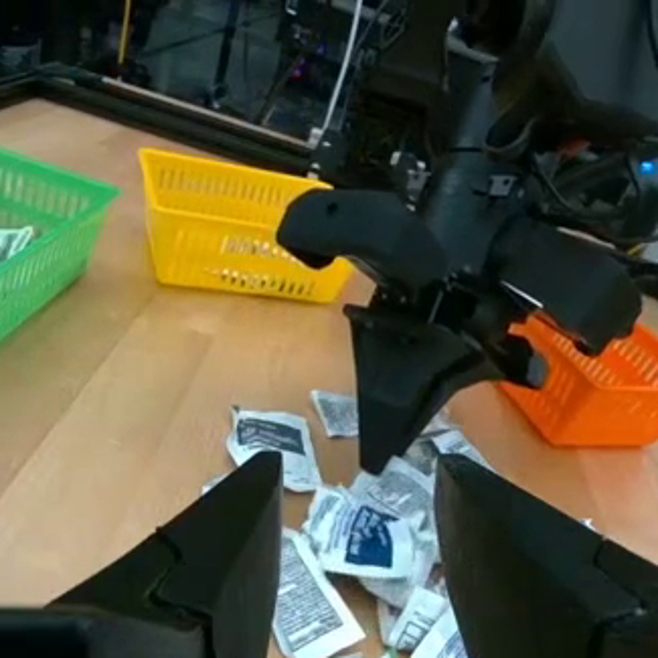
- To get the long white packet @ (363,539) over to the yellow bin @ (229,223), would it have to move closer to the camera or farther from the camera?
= farther
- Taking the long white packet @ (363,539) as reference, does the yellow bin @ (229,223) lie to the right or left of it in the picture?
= left
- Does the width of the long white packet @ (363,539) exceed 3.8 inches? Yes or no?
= No
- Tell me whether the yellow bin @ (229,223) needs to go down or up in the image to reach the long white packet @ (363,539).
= down
